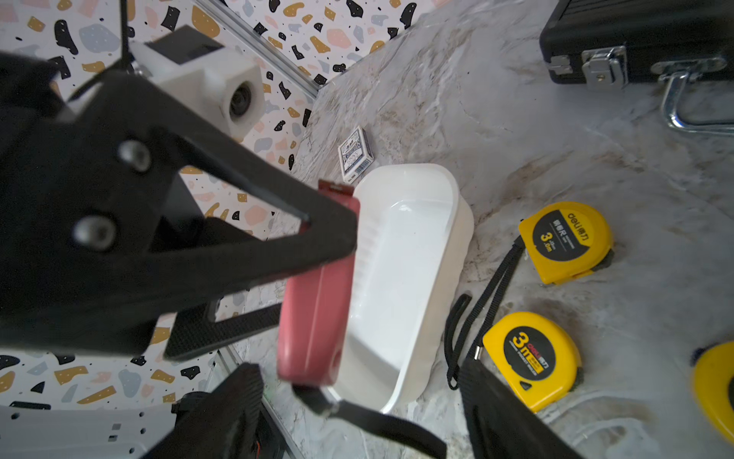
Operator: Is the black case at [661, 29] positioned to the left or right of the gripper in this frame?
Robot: The answer is right.
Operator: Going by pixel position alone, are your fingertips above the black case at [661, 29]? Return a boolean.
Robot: False.
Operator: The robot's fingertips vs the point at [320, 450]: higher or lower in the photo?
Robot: The robot's fingertips are higher in the photo.
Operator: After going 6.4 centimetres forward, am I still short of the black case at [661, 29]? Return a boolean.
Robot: true
